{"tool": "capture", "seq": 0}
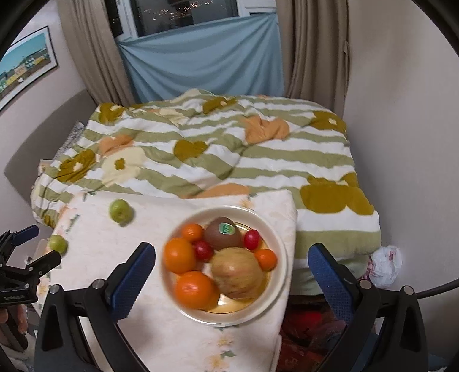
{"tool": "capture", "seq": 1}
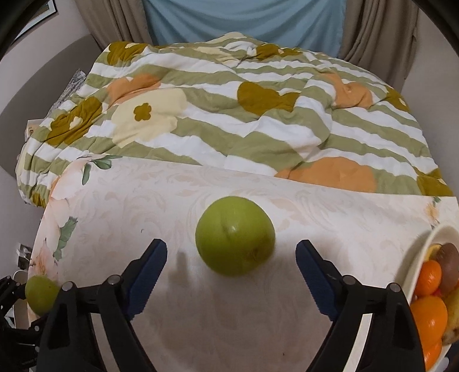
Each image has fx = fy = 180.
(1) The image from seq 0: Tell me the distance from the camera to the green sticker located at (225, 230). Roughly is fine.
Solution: approximately 0.27 metres
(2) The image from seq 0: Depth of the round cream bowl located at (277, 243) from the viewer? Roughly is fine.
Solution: approximately 0.26 metres
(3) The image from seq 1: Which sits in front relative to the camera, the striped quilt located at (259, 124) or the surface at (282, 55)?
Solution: the striped quilt located at (259, 124)
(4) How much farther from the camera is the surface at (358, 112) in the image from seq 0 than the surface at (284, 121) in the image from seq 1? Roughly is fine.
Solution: 0.39 metres
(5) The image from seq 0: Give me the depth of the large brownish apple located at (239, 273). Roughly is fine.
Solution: approximately 0.20 metres
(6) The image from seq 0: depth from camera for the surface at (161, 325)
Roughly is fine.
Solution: approximately 0.22 metres
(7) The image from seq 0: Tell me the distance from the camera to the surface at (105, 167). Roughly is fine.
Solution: approximately 0.78 metres
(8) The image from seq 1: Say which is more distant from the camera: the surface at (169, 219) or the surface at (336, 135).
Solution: the surface at (336, 135)
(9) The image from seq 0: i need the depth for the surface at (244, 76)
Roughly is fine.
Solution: approximately 1.23 metres
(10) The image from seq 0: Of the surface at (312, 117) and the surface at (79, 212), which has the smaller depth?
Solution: the surface at (79, 212)
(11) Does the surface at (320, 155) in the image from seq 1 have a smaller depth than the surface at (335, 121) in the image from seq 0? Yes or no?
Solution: yes
